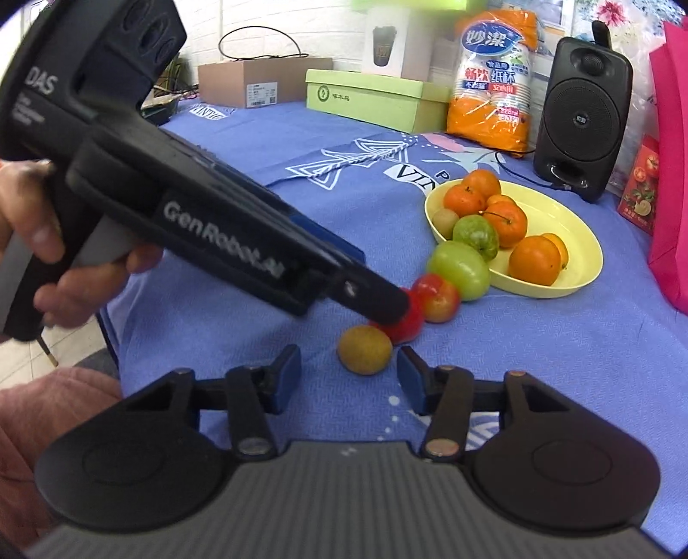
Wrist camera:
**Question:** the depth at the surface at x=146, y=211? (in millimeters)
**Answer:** 64mm.

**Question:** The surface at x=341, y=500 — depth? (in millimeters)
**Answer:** 43mm.

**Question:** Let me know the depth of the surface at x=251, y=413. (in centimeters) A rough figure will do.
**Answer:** 7cm.

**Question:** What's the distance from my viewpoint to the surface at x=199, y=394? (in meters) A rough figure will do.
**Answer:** 0.08m.

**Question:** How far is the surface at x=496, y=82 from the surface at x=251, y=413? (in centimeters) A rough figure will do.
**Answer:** 55cm.

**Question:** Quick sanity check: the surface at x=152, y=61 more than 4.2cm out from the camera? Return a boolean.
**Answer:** True

